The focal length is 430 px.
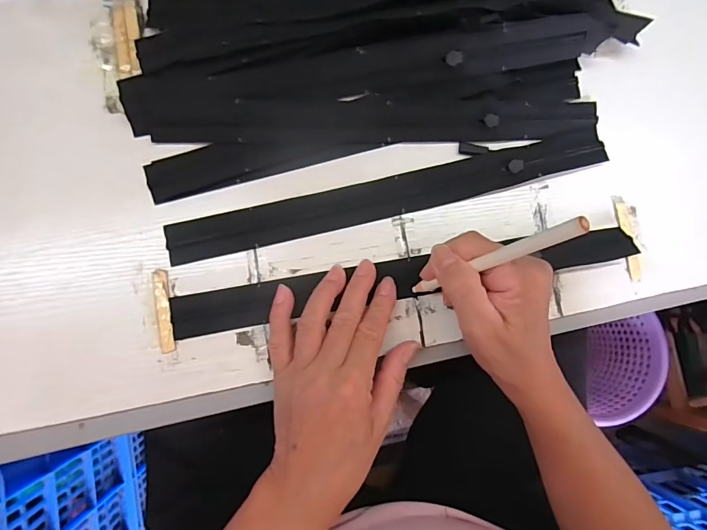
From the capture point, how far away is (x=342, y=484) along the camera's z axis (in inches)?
10.61

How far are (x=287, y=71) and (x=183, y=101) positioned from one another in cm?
8.0

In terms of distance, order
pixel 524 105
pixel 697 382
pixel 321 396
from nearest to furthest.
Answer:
pixel 321 396 → pixel 524 105 → pixel 697 382

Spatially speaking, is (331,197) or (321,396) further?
(331,197)

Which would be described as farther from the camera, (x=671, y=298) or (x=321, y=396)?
(x=671, y=298)

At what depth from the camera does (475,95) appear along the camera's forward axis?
0.337 meters

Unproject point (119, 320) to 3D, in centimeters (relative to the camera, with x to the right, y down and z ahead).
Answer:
(-16.4, 3.9, 30.5)

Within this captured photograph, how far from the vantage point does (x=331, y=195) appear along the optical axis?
33.2cm

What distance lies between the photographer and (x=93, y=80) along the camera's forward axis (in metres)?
0.322

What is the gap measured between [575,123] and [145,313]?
367 millimetres

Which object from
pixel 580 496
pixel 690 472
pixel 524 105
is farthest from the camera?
pixel 690 472

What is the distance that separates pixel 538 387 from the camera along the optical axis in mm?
283

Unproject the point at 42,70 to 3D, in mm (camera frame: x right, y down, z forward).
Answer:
(-229, -144, 321)

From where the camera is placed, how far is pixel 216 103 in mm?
319

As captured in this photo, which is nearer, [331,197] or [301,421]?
[301,421]

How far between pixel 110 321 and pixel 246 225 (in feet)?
0.380

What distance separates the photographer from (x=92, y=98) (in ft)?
1.053

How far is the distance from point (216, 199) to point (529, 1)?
0.279 metres

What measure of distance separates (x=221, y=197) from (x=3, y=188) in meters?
0.150

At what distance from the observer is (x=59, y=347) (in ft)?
0.986

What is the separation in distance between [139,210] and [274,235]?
9.8 centimetres

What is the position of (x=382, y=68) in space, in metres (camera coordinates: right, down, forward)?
(0.023, -0.152, 0.331)

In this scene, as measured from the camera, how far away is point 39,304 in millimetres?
303
